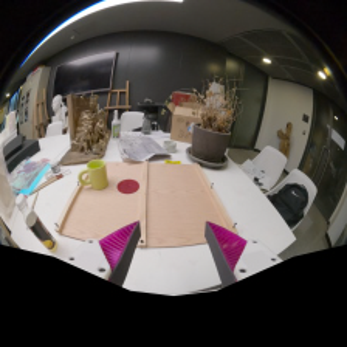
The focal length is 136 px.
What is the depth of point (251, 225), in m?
0.407
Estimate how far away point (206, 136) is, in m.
0.675
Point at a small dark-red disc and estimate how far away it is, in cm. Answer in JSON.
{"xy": [129, 186], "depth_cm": 51.2}
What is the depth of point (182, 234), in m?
0.362
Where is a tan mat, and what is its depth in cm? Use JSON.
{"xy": [148, 202], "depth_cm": 45.9}
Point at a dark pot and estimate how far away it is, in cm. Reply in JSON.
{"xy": [210, 146], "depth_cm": 69.7}
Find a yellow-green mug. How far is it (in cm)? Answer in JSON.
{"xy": [95, 175], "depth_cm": 43.1}
